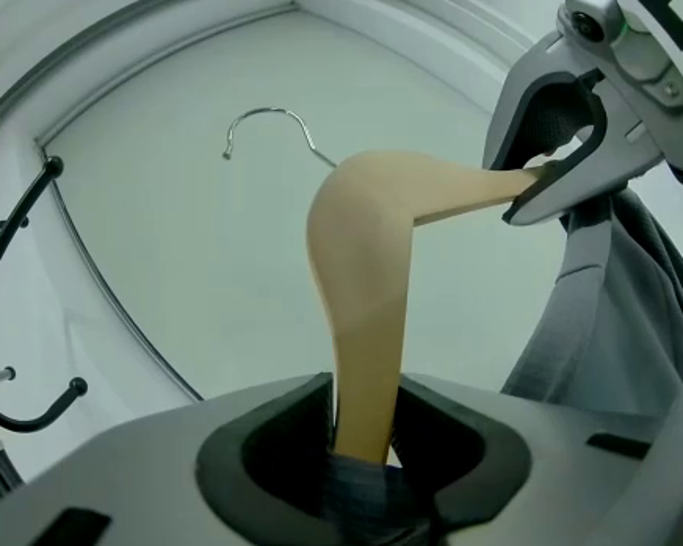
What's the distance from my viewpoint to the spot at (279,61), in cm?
Around 81.8 centimeters.
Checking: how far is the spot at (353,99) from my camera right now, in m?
Estimated at 0.811 meters.
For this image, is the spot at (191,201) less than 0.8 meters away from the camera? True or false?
true
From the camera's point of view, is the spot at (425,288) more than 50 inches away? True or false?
false
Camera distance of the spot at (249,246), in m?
It's 0.600 meters away.
